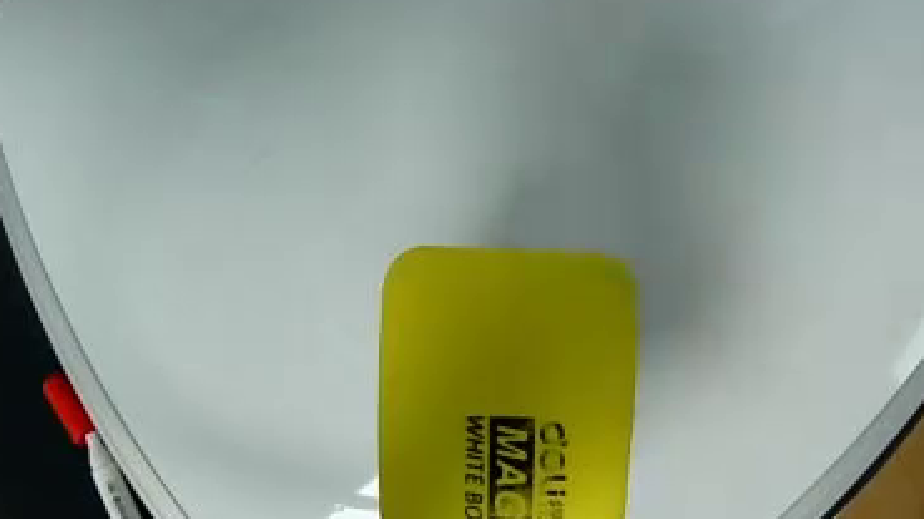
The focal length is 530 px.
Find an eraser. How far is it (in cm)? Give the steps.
Position in the image: (508, 477)
Endpoints: (376, 492), (625, 502)
Span in the image = sqrt((625 - 376)^2 + (502 - 492)^2) = 249 px
True span: about 4.5 cm
Depth = focal length * true span / span in the image = 530 * 4.5 / 249 = 9.6 cm
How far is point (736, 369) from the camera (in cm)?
19.8
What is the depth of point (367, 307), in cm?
19.6
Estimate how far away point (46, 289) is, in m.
0.196
